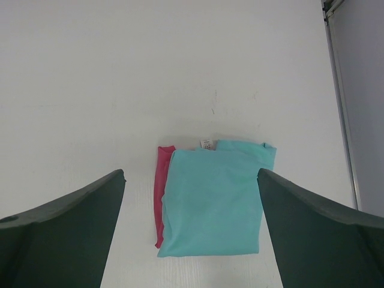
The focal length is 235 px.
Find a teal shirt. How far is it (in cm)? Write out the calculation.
Pixel: (213, 201)
Endpoints: (213, 255), (222, 140)
Size in the image = sqrt((222 - 213)^2 + (255 - 140)^2) = 115 px
Real size: about 21.3 cm
Distance from the camera = focal length * real size / size in the image = 235 * 21.3 / 115 = 43.5 cm
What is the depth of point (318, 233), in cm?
7.9
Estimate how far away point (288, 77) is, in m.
0.537
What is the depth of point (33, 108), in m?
0.493
